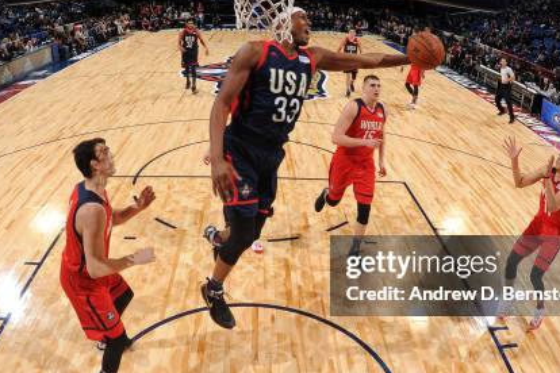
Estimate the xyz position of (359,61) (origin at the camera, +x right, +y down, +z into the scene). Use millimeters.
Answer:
(602, -958, 3943)

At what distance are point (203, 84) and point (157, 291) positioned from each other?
10675mm

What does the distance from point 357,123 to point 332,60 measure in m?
1.79

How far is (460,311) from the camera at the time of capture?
16.9ft

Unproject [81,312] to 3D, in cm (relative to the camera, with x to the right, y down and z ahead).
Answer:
(-133, 85, 336)

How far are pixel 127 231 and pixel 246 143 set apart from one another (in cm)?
311

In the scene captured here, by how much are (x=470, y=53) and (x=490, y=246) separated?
14197 millimetres

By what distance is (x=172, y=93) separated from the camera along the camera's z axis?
45.0ft

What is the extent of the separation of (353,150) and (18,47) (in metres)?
16.3

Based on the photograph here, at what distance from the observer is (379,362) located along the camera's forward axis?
14.4 feet

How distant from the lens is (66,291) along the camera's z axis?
11.0 ft

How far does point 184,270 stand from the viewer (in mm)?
5563

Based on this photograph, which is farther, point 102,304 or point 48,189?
point 48,189

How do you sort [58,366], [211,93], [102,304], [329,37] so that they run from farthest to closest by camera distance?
[329,37] → [211,93] → [58,366] → [102,304]

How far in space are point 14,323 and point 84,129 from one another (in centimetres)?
679

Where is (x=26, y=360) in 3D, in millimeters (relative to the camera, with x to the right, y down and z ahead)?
(-2130, 1459, 4203)

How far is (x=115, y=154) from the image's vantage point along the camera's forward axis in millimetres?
9153

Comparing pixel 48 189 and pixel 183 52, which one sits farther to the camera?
pixel 183 52

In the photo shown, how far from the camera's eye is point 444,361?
4.47 meters

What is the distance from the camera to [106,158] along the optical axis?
320cm

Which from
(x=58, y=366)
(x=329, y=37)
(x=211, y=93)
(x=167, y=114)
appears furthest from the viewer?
(x=329, y=37)

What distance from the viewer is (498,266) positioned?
6072 millimetres
